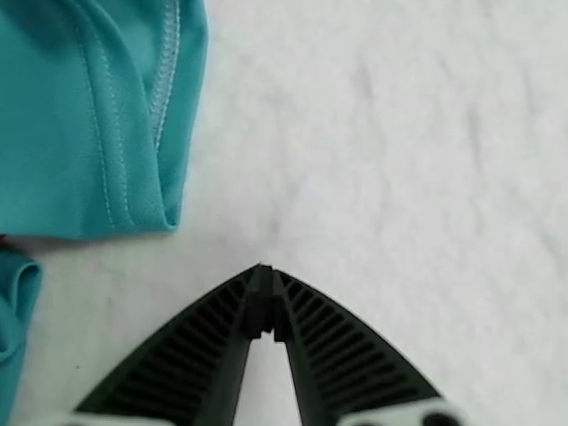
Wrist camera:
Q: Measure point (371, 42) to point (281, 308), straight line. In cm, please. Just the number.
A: 9.4
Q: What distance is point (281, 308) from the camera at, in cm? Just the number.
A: 11.3
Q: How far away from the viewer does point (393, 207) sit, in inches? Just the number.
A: 5.7
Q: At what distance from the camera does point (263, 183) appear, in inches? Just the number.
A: 5.9
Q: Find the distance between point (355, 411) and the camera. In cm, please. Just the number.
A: 7.8
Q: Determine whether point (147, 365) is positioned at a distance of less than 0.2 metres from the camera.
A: yes
